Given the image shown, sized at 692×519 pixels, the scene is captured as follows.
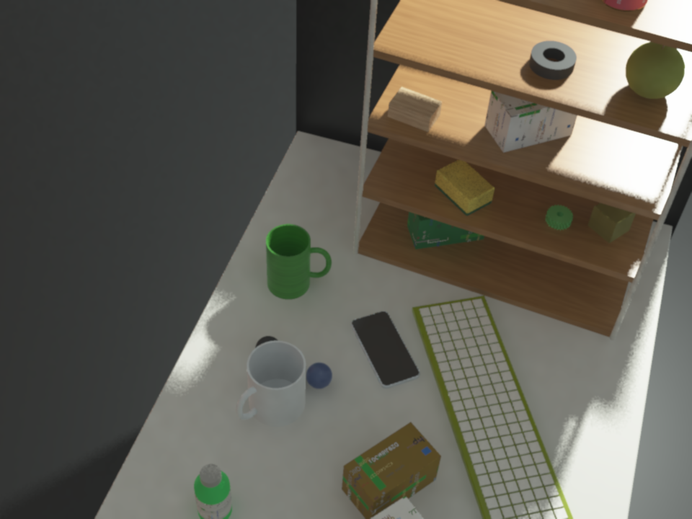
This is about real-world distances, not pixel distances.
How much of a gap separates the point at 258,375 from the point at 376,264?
0.330 meters

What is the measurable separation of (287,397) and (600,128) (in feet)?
2.130

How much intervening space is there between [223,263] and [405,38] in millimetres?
1424

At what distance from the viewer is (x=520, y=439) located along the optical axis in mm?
1573

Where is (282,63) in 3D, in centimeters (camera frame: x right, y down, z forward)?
(-21.2, -65.1, 336.9)

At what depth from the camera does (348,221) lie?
187.4 cm

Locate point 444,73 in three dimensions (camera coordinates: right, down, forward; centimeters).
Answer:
(14.1, -26.7, 145.5)

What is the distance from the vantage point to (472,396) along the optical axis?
1624mm

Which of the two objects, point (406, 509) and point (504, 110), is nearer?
point (406, 509)

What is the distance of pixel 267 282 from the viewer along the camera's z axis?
1.757 meters

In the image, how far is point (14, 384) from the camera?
8.300 feet

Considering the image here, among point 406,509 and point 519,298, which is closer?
point 406,509

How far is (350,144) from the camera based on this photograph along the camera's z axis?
2006 millimetres

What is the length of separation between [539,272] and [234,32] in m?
1.986

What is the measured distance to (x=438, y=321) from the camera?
67.47 inches

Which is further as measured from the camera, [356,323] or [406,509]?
[356,323]

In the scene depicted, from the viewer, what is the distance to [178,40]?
3.424 meters
